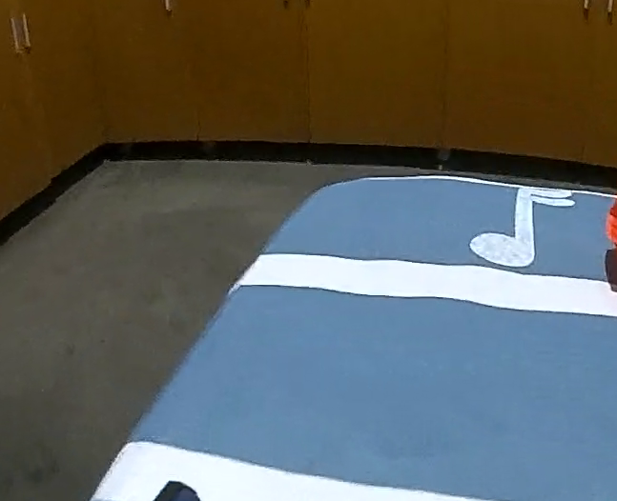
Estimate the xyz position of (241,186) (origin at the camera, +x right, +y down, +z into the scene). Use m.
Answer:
(-0.190, -0.180, 1.632)

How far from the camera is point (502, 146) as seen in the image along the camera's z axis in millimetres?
1470

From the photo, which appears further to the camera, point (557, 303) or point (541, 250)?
point (541, 250)

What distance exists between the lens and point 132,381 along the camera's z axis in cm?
100.2

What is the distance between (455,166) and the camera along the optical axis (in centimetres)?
158.0

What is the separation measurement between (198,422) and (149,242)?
1.269 meters

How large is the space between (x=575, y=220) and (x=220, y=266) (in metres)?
1.046

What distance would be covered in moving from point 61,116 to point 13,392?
971mm

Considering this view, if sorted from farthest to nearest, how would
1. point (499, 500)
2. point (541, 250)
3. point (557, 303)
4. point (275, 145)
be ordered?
point (275, 145)
point (541, 250)
point (557, 303)
point (499, 500)

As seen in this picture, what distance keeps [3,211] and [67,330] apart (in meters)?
0.600

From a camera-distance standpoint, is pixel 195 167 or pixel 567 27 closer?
pixel 567 27

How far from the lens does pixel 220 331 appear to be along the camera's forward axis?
0.258m

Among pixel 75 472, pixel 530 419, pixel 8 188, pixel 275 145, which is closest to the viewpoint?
pixel 530 419

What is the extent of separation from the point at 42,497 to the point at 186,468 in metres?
0.778

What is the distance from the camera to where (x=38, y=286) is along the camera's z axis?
4.375 ft

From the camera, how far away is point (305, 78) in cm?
156.4

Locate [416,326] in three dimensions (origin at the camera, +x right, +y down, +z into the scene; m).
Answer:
(0.045, 0.032, 0.243)

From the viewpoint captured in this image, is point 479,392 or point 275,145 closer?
point 479,392

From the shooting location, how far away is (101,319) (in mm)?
1178

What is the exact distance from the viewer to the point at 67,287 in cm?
131.0

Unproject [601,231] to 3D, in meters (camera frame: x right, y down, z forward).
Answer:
(0.159, -0.013, 0.293)

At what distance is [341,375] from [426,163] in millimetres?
1445

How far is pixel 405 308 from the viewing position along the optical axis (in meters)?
0.254
